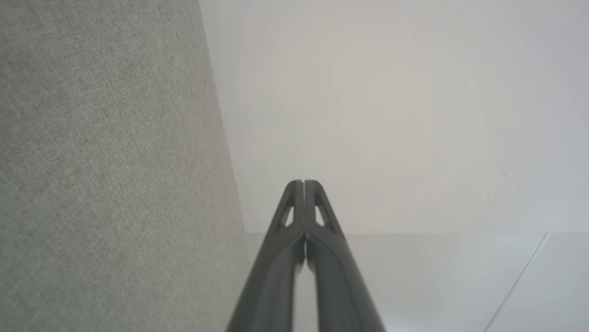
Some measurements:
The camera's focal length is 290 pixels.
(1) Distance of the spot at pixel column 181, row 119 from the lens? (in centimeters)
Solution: Its depth is about 27.6 cm.
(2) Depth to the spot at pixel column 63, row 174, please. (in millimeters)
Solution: About 152 mm from the camera.
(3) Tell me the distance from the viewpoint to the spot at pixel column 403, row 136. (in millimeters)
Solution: The camera is 616 mm from the spot at pixel column 403, row 136.
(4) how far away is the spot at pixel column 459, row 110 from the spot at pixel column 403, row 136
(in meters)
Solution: Just about 0.124 m.
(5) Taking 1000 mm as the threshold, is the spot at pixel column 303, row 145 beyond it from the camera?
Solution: No.
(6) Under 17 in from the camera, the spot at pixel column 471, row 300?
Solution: No.
